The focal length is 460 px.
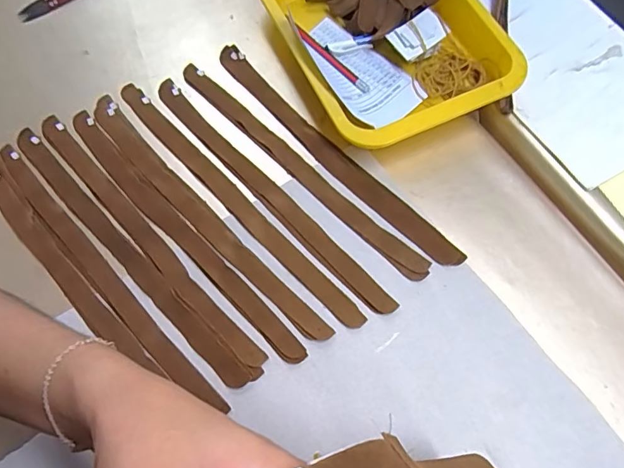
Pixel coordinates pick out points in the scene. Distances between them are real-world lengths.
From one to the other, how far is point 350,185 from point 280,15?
200 millimetres

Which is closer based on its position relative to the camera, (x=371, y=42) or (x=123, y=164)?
(x=123, y=164)

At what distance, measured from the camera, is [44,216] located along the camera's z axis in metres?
0.418

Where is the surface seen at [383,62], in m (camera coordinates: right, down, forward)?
(0.076, -0.180, 0.500)

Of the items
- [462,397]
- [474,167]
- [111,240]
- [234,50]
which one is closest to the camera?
[462,397]

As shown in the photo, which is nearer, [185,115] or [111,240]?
[111,240]

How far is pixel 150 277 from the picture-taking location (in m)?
0.401

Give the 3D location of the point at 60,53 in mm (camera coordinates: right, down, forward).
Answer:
(-269, -192, 511)

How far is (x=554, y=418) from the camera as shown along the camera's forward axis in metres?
0.359

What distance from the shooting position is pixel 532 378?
1.221 ft

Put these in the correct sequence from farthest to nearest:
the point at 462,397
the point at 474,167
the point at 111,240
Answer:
the point at 474,167 > the point at 111,240 > the point at 462,397

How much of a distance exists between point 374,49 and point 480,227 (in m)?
0.222

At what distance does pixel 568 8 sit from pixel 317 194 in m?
0.367

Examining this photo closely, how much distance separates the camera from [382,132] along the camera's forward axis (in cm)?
42.6

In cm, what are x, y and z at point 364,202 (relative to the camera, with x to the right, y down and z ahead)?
(5.0, -2.9, 43.7)

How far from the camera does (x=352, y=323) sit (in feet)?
1.277

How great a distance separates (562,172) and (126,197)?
414 millimetres

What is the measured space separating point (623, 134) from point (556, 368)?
254 mm

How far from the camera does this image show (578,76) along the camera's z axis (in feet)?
1.634

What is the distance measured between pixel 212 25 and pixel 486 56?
0.297 m

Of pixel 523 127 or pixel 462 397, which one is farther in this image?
pixel 523 127

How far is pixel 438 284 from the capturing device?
0.404 metres

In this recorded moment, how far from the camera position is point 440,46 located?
495 millimetres
